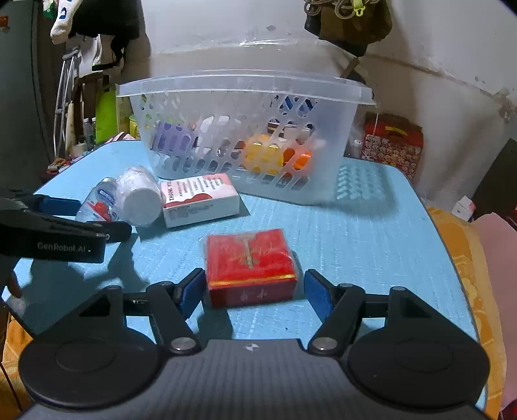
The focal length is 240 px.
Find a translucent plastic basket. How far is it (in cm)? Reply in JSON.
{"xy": [246, 87], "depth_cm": 17.8}
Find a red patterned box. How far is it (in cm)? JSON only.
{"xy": [393, 142], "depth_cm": 82.9}
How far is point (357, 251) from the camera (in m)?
0.198
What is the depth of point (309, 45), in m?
0.761
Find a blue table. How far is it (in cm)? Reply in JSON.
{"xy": [372, 242], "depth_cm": 20.7}
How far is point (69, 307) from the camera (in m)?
0.136
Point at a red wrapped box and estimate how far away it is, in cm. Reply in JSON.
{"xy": [250, 270], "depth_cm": 13.8}
